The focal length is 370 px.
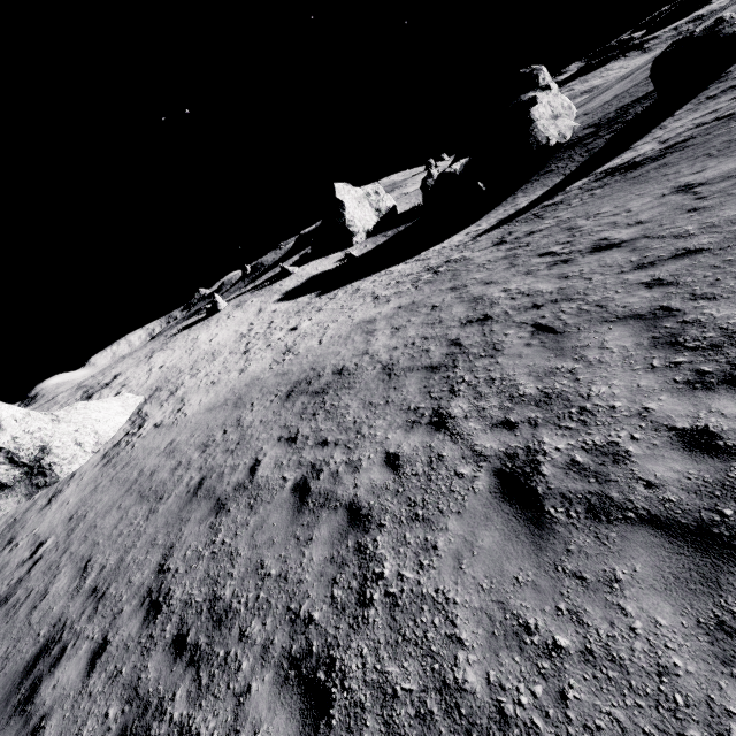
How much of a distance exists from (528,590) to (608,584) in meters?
0.70

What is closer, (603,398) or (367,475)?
(603,398)

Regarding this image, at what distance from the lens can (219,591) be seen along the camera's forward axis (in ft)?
19.4

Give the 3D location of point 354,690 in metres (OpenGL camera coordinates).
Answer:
(-0.13, -3.21, -3.66)

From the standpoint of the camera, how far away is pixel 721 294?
556 cm

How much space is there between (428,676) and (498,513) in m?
1.82

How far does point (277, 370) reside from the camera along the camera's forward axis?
51.3ft

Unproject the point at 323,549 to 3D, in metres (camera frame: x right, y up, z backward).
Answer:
(-0.66, -2.71, -5.51)

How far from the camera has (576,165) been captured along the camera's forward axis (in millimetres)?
26969

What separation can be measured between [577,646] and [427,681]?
4.51 ft

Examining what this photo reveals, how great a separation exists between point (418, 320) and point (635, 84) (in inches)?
1868

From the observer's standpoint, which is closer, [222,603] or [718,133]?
[222,603]

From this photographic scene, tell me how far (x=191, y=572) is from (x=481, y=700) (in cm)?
560

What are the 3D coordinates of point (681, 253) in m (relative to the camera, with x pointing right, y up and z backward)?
(6.06, 2.21, -7.12)

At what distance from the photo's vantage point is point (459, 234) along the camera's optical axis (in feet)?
99.5

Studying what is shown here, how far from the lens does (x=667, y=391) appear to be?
4.62m

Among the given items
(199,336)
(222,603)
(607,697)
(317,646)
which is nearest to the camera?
(607,697)

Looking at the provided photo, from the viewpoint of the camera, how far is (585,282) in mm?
8344

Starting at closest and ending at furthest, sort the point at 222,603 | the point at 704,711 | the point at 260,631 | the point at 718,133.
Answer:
the point at 704,711 → the point at 260,631 → the point at 222,603 → the point at 718,133

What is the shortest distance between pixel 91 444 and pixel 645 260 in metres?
21.3

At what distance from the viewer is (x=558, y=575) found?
3.55m

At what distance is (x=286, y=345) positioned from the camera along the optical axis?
19344 millimetres

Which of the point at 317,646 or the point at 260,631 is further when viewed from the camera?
the point at 260,631
